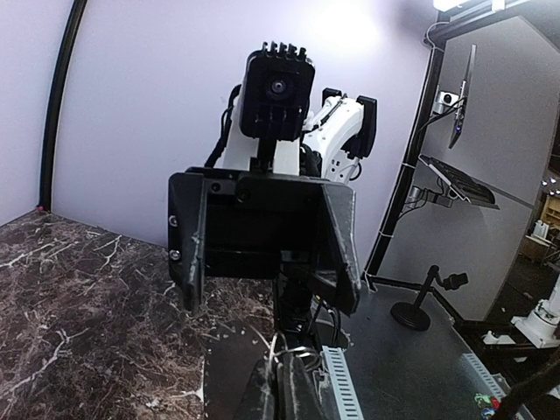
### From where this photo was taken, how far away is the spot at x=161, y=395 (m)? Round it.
About 0.33 m.

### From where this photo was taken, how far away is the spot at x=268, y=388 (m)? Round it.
About 0.07 m.

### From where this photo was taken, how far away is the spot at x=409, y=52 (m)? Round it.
About 0.67 m.

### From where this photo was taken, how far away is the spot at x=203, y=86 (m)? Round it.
About 0.70 m.

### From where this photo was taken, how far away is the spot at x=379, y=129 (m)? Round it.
About 0.73 m.

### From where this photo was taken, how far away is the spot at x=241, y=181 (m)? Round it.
About 0.18 m.

